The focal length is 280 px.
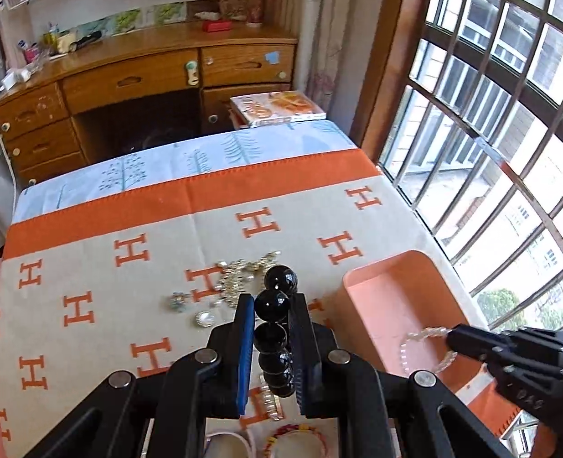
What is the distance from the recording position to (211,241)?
1.149 feet

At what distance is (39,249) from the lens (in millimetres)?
303

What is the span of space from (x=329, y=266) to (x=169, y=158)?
32.2cm

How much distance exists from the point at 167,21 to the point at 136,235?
1.25 m

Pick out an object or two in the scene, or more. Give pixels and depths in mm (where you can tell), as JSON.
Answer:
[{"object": "patterned cloth", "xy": [95, 242], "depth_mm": 327}, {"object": "gold chains", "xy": [243, 277]}, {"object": "black bead bracelet", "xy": [278, 302]}, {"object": "pink tray", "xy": [387, 288], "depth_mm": 331}]

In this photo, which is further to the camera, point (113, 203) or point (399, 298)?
point (113, 203)

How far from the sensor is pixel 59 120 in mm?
710

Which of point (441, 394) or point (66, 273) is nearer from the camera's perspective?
point (441, 394)

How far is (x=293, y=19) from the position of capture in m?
0.79

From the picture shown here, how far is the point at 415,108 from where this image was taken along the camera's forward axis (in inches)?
33.24

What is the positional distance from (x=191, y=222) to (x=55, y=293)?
8.53 inches

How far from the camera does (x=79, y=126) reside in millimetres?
782

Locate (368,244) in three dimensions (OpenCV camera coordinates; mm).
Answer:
(120, 21, 373)

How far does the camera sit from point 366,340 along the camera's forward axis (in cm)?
25.4

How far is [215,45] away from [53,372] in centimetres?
94.2

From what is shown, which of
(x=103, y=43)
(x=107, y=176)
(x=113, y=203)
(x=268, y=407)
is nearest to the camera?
(x=268, y=407)

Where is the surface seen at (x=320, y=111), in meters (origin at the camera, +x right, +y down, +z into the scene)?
(0.121, -0.358, 0.797)

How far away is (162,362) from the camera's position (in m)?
0.25
